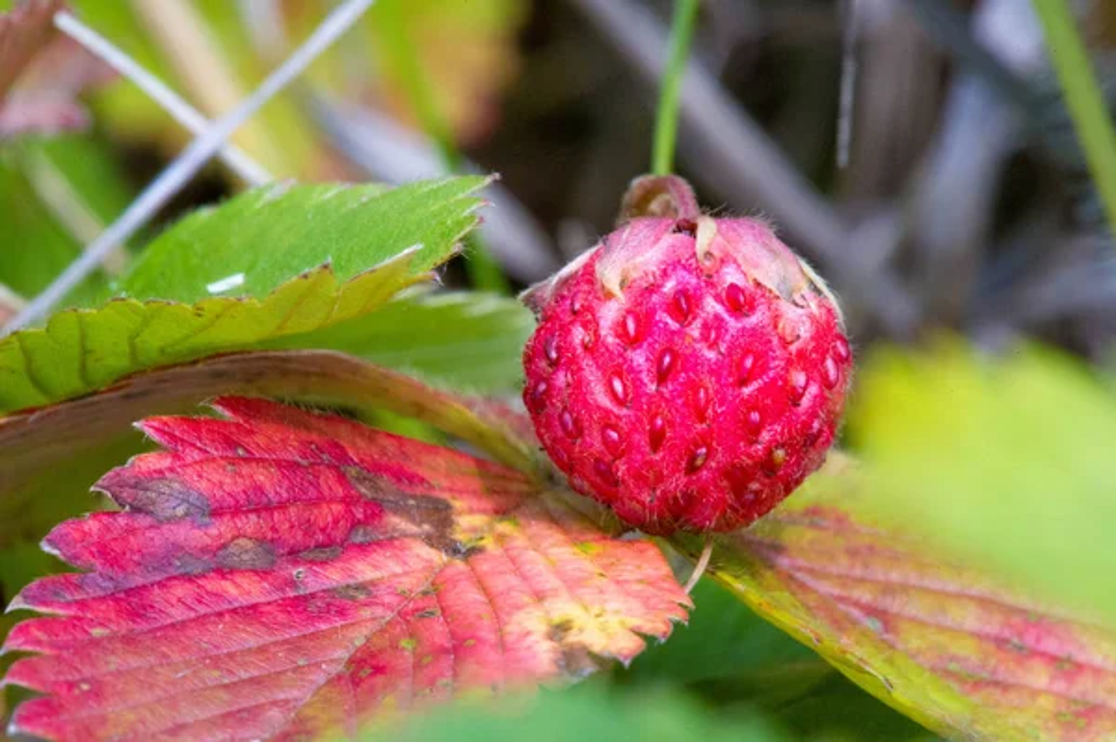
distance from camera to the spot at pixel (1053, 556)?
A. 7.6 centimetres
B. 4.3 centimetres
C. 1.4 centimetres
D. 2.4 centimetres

B

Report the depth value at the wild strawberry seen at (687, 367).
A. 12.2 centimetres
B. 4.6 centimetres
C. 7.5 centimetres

C

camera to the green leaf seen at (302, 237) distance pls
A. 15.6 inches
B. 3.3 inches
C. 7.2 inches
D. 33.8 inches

B

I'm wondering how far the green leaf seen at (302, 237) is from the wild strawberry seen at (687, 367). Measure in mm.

19 millimetres

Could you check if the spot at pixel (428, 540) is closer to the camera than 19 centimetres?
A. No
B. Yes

B

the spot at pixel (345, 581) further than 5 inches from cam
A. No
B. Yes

A

